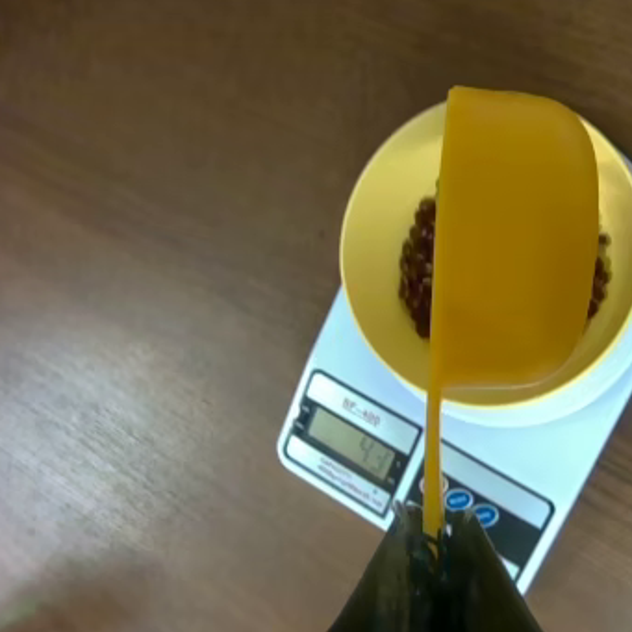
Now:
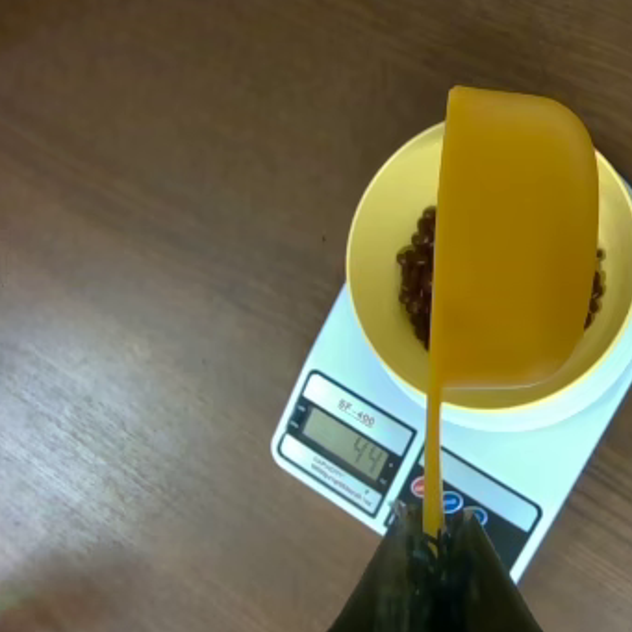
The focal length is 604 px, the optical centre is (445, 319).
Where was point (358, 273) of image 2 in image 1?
[354, 268]
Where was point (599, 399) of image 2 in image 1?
[610, 390]
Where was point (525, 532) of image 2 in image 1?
[538, 529]
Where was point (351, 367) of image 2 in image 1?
[353, 366]
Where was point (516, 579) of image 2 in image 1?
[527, 577]
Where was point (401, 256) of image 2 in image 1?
[398, 250]
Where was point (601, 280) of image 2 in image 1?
[605, 267]
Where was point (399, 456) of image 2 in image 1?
[406, 455]
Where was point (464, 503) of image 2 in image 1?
[474, 500]
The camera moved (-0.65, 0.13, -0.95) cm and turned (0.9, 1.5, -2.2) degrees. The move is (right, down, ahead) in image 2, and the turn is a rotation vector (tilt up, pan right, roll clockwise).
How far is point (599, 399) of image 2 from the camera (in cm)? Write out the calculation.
Match in image 1: (610, 390)
Lens distortion: small
With the camera's turn undone = (610, 390) rotated by (-0.9, -1.5, 2.2) degrees = (590, 405)
Parallax in x = 590 - 599 = -9 px, too small to triangulate
Depth by eye ≈ 28.6 cm
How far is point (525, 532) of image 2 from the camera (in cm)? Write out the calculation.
Match in image 1: (538, 529)
Lens distortion: small
With the camera's turn undone = (538, 529) rotated by (-0.9, -1.5, 2.2) degrees = (514, 542)
Parallax in x = 514 - 525 = -11 px
Pixels from centre = 514 - 445 = 69 px
Depth = (focal length · move right - pixels from centre · move ahead) / parallax = (604 · (-0.65) - 69 · (-0.95)) / (-11) = (-392.6 - (-65.55)) / (-11) = -327.05 / (-11) = 29.7 cm
